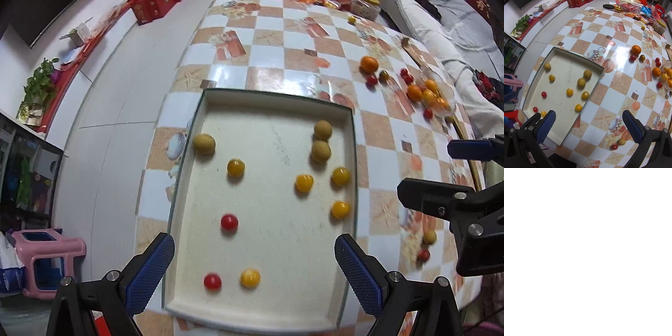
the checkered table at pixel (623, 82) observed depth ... 241 mm.
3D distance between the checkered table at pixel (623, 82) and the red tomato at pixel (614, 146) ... 217 mm.
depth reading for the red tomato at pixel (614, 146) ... 187 mm.
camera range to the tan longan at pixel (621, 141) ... 185 mm.
